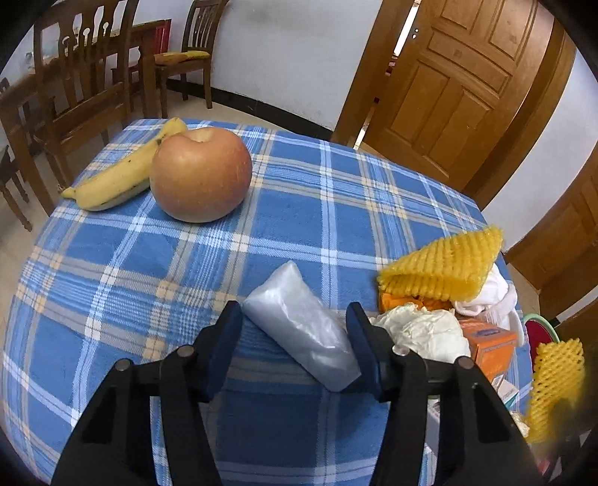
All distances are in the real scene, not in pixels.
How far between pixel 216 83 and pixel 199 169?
1.782 m

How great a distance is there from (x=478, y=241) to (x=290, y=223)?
139mm

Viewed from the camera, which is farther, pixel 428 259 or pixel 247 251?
pixel 247 251

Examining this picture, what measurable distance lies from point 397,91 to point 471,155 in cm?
61.5

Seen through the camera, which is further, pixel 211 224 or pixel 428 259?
pixel 211 224

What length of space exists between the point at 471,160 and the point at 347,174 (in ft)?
4.463

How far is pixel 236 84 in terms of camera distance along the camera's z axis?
1284 mm

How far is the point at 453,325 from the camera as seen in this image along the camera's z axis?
0.082 metres

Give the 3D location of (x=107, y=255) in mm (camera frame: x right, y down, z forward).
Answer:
(-136, 6, 124)

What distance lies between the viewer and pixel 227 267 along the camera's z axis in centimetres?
14.5

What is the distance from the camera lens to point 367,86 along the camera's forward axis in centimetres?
93.7

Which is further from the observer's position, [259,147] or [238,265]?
[259,147]

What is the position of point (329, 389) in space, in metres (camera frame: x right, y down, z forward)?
(0.019, 0.080, 0.110)

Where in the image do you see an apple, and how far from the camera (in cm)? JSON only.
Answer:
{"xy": [202, 173], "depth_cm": 12.0}

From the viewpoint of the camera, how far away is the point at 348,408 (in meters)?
0.109

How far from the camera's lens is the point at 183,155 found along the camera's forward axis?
0.114m

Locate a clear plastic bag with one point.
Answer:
[302, 329]

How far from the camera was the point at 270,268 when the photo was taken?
0.152 metres

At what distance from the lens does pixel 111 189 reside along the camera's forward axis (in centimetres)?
13.0

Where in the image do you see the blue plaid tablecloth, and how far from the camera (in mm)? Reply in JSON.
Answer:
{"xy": [299, 209], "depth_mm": 190}

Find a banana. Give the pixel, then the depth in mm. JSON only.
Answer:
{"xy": [123, 175], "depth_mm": 134}
